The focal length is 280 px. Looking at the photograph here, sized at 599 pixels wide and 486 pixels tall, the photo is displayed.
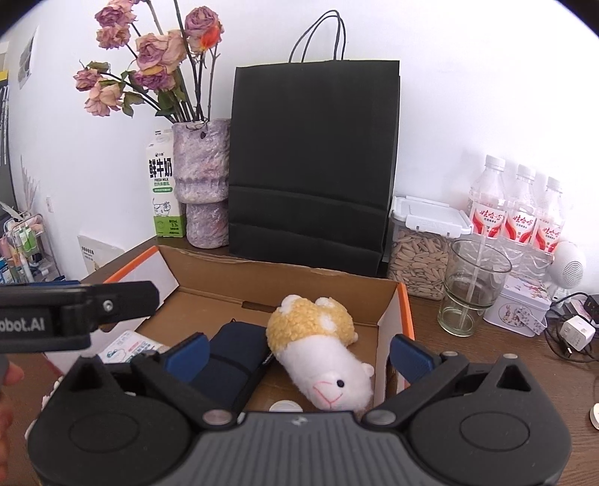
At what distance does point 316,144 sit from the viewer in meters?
0.352

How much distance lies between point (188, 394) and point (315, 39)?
0.520 meters

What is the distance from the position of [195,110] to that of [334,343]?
41.8 cm

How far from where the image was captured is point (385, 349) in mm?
271

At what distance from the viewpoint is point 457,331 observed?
0.319 m

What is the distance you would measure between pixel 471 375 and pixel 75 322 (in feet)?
0.453

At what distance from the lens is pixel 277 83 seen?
0.334 meters

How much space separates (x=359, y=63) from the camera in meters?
0.275

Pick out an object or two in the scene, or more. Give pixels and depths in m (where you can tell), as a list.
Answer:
- open cardboard box (285, 279): 0.332 m
- white labelled packet (129, 346): 0.227 m
- seed jar (423, 249): 0.356 m
- navy pouch (234, 357): 0.242 m
- yellow-and-white plush hamster (318, 348): 0.221 m
- glass (472, 286)

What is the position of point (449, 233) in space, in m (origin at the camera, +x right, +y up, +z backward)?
(0.195, 0.048, -0.324)

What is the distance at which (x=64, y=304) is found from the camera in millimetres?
74

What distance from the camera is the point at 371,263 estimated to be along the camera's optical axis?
0.390 meters

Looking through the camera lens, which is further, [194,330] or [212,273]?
[212,273]

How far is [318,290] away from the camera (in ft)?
1.083

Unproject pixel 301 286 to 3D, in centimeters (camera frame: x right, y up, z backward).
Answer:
(0.1, -1.9, -33.2)

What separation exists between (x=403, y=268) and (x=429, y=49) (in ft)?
1.196

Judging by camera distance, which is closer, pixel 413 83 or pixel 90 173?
pixel 413 83

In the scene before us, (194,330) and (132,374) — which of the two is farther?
(194,330)
